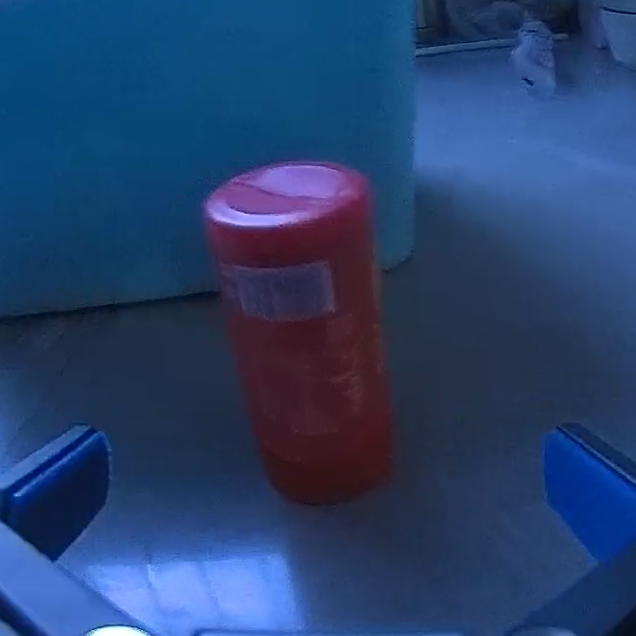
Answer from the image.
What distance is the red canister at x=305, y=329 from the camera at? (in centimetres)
20.0 cm.
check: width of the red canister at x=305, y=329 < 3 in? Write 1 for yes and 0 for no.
1
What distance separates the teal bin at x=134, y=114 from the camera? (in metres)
0.301 m.
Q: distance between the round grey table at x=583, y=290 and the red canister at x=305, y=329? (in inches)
7.1 in.
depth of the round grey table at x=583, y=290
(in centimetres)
32.9 cm.
